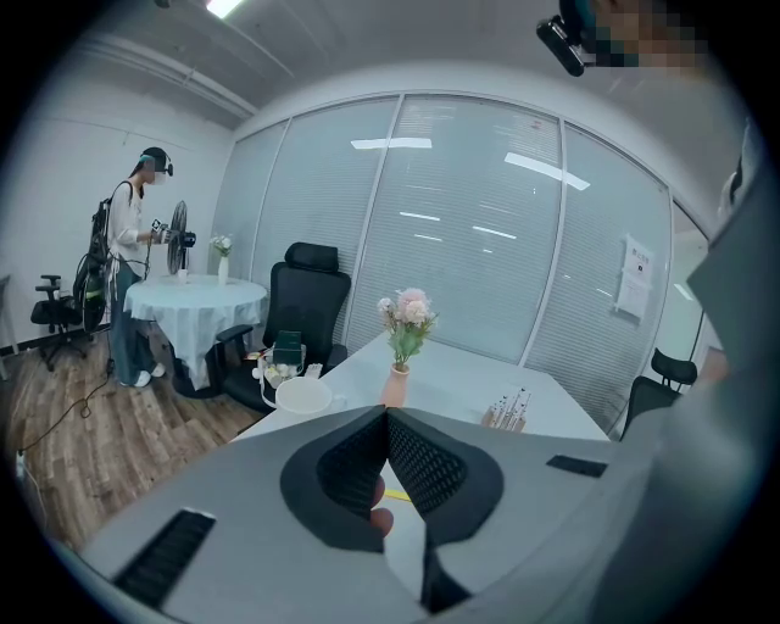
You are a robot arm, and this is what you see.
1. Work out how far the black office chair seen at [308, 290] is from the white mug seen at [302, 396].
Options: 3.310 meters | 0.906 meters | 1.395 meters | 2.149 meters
0.906 meters
